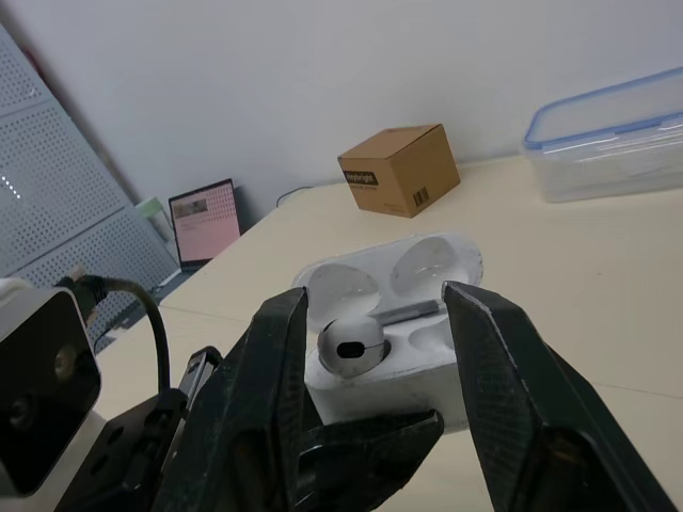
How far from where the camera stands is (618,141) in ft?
1.246

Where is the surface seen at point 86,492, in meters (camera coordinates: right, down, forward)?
(-0.075, 0.068, 0.119)

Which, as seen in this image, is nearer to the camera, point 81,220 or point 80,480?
point 80,480

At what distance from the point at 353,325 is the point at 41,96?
4.167ft

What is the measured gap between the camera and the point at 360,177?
2.004 ft

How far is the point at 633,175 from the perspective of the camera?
396mm

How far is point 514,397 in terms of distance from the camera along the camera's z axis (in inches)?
2.49

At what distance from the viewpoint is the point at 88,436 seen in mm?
133

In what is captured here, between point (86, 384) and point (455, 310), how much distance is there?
12.0 cm

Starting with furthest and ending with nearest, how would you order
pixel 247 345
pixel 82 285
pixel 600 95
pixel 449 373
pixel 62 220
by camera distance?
1. pixel 62 220
2. pixel 600 95
3. pixel 82 285
4. pixel 449 373
5. pixel 247 345

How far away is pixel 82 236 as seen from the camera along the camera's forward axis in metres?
1.081

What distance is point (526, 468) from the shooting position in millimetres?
61

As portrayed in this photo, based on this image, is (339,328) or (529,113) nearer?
(339,328)

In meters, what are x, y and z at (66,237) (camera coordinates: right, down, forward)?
(-0.715, -0.054, 1.058)

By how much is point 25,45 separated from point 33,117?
0.723 ft

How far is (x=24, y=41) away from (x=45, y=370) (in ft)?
4.383

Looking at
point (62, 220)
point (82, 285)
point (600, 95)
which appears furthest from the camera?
point (62, 220)

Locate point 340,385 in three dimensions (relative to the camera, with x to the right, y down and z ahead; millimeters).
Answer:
(-1, 32, 103)

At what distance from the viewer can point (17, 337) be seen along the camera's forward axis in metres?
0.110

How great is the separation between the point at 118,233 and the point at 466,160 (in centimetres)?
95.8

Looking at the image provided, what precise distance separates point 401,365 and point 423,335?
0.010m

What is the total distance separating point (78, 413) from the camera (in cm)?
12.8

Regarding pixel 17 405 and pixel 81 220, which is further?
pixel 81 220
